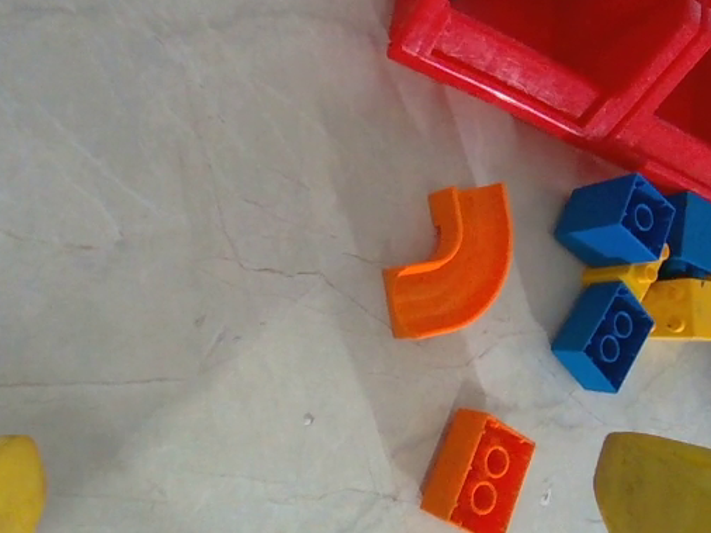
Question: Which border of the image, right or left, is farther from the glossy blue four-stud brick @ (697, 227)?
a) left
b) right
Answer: a

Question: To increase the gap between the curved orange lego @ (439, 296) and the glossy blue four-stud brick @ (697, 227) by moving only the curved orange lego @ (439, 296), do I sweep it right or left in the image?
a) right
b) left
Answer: b

